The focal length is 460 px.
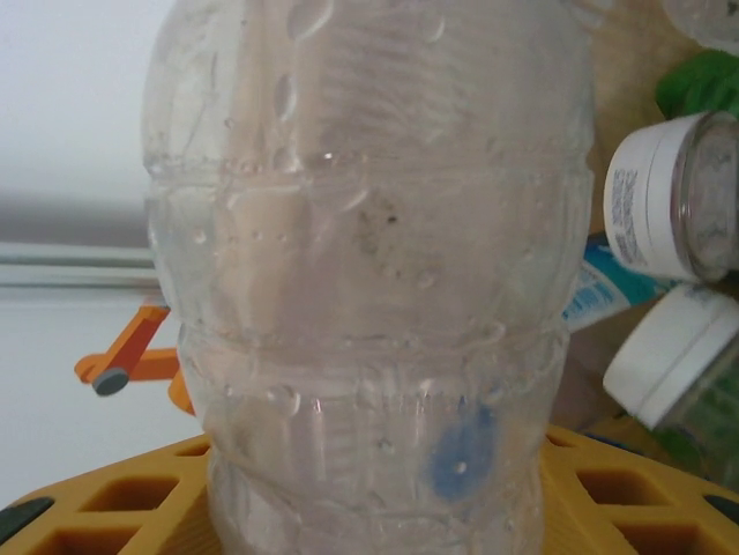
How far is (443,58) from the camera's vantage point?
0.202ft

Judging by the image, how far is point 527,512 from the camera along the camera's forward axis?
6.6 cm

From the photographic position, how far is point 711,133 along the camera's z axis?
0.102 metres

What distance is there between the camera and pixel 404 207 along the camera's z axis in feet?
0.201

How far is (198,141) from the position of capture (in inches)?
2.62

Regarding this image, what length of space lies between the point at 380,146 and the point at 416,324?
0.025m

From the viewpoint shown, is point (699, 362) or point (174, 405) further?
point (174, 405)

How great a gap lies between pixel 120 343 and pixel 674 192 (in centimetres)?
40.5

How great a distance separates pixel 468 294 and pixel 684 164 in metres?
0.072

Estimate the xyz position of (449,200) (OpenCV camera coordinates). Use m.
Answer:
(0.012, -0.011, 0.063)

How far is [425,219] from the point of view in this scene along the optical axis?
0.204 ft

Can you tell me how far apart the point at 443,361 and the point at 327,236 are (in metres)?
0.023

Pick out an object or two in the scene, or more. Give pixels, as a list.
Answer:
- clear ribbed plastic bottle (370, 289)

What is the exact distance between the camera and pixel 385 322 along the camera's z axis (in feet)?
0.203

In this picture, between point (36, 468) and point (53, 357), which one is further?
point (53, 357)

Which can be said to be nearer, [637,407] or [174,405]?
[637,407]

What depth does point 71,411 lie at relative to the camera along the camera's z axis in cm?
34.6

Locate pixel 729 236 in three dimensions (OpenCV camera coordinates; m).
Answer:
(0.084, -0.010, 0.104)
